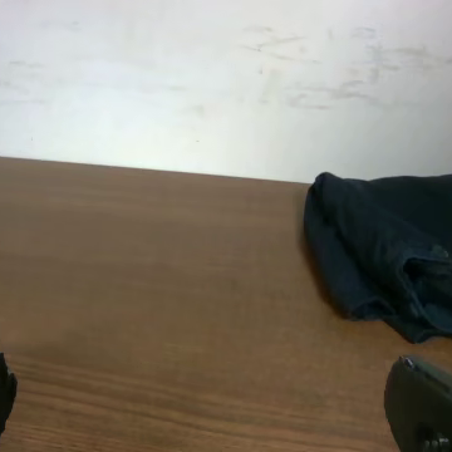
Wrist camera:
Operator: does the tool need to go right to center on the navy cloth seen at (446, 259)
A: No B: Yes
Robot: B
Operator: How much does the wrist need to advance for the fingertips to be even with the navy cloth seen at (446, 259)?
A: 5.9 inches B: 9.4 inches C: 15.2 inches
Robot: B
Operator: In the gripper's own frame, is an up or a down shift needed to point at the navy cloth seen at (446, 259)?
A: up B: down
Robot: B
